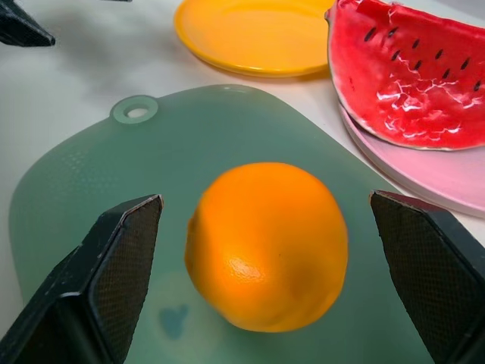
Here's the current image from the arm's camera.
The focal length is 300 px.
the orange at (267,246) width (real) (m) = 0.06
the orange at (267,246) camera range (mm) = 100
